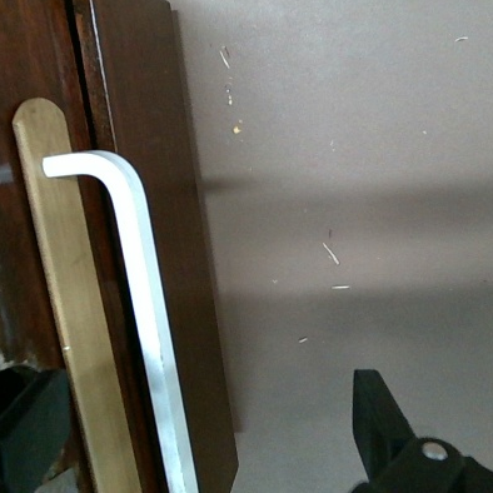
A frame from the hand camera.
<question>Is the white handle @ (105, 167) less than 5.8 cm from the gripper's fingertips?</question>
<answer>no</answer>
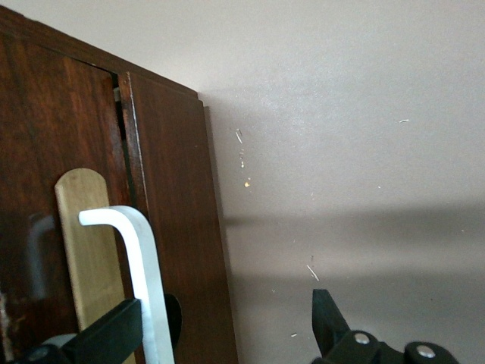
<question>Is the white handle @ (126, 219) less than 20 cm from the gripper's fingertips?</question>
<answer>yes</answer>
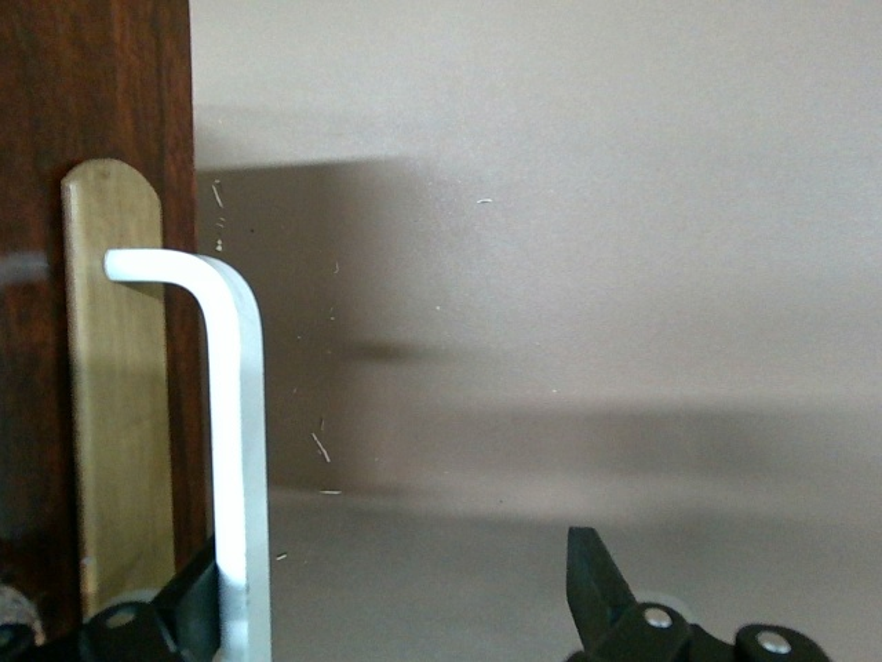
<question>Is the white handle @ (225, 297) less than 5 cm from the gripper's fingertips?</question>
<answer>no</answer>
